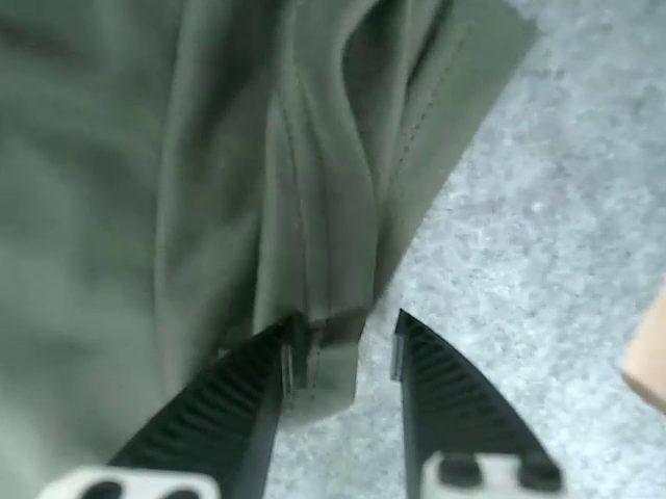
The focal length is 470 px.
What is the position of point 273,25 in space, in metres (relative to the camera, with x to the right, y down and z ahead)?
(-0.013, -0.057, 0.122)

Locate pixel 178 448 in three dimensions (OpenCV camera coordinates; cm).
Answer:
(-2.6, 3.6, 8.6)

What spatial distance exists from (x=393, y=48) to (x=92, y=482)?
0.113 metres

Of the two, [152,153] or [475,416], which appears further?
[152,153]

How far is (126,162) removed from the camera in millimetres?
133

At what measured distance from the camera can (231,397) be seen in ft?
0.328

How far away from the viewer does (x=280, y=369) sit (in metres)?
0.119

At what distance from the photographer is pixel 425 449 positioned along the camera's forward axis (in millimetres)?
84

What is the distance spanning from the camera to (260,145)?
13.2 cm

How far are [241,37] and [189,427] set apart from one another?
3.72 inches

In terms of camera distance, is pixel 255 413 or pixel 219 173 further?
pixel 219 173

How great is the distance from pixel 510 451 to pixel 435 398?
1.8 centimetres

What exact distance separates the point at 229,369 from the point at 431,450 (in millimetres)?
48

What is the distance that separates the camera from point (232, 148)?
13.2 cm

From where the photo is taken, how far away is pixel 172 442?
87mm

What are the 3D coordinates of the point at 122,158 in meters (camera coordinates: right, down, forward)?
(-0.056, -0.025, 0.132)

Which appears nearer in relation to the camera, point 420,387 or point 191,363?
point 420,387

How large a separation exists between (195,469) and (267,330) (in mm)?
48

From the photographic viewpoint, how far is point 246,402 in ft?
0.324

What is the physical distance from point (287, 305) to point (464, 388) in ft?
0.195

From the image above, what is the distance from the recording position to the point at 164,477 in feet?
0.243
